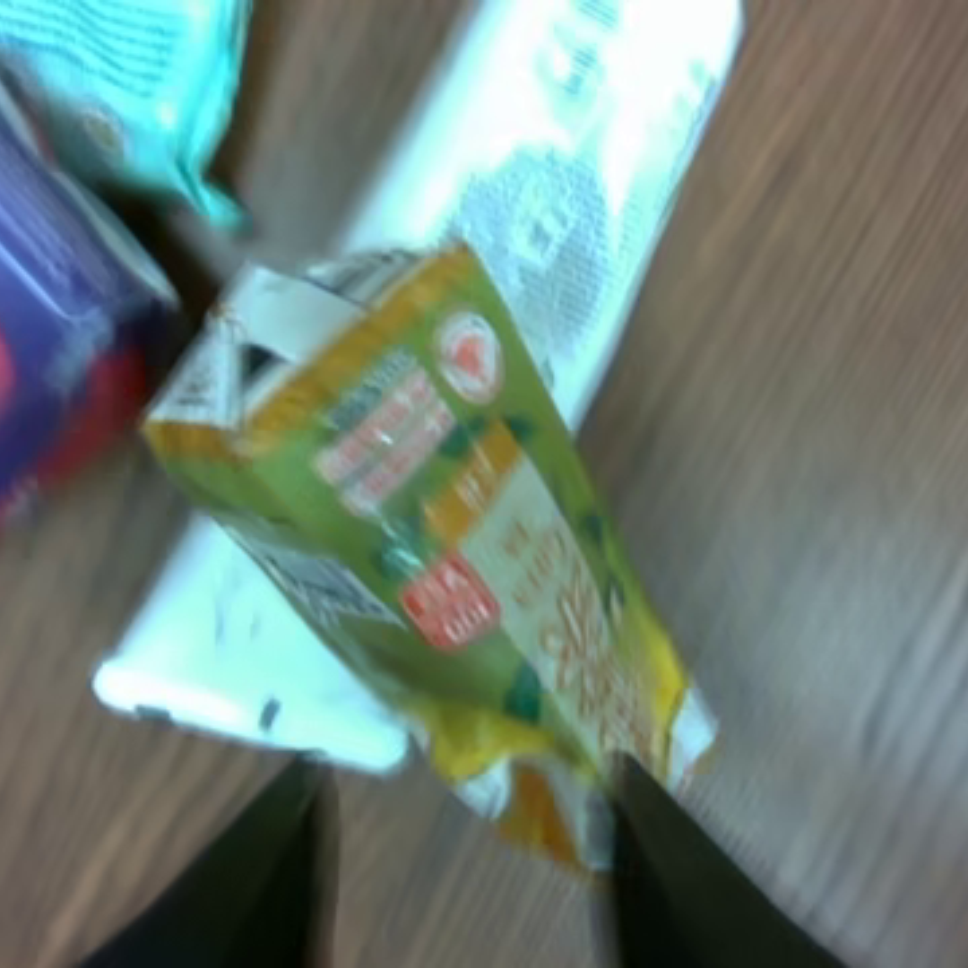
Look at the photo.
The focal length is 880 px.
- How broad is the green packet at 356,431? Roughly is fine.
- Roughly 57 millimeters.
- Compute the depth of the teal packet at 125,65 in camera coordinates. Roughly is fine.
- Roughly 168 millimeters.
